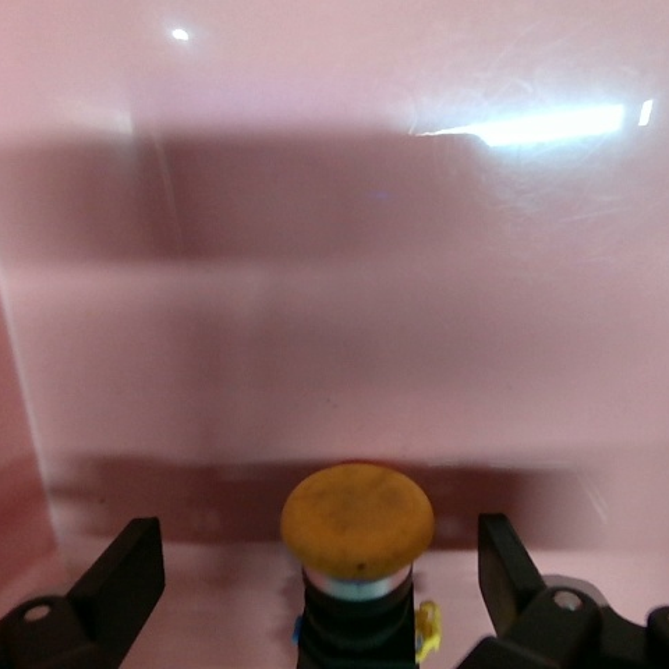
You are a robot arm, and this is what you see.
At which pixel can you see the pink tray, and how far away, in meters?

<354, 211>, 0.136 m

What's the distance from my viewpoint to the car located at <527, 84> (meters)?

No car in view, so I can't say.

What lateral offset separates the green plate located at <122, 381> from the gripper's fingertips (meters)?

The camera can't see the green plate from here.

